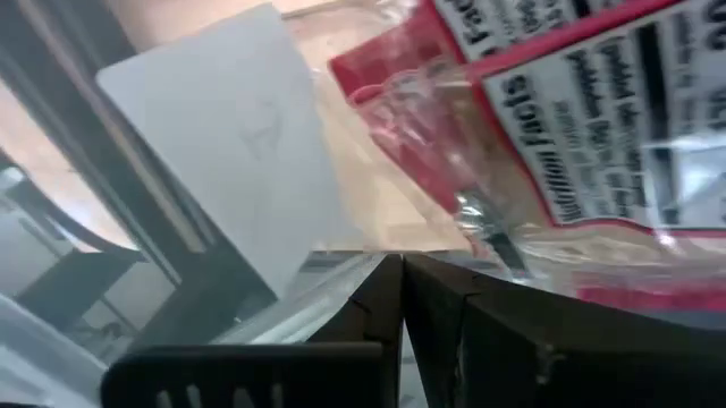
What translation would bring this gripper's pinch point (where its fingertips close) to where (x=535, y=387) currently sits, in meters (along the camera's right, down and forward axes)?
(0.007, -0.001, -0.073)

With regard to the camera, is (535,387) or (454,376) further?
(454,376)

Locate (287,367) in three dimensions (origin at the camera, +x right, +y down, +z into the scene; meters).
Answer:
(-0.008, 0.016, 0.036)

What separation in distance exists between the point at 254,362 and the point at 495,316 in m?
0.036

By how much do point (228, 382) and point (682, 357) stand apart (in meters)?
0.044

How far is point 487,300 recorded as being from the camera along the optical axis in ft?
0.206

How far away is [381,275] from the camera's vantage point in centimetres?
8.8

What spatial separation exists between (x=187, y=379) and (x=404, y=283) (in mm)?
58

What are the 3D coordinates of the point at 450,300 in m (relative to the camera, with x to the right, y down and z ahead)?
(0.016, 0.018, 0.071)

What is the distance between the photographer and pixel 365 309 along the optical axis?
7.2 centimetres

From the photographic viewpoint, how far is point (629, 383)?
1.38 inches

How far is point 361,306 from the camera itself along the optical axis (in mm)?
73

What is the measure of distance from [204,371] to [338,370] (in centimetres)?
1.4

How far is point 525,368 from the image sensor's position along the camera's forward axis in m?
0.035

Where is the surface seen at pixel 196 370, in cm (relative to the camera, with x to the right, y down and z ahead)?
(-1.7, 1.6, 3.7)

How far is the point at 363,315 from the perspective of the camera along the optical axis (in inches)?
2.72

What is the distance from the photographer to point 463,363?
0.052 meters

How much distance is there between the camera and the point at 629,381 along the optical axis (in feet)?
0.115

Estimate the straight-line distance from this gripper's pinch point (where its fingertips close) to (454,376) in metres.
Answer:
0.053
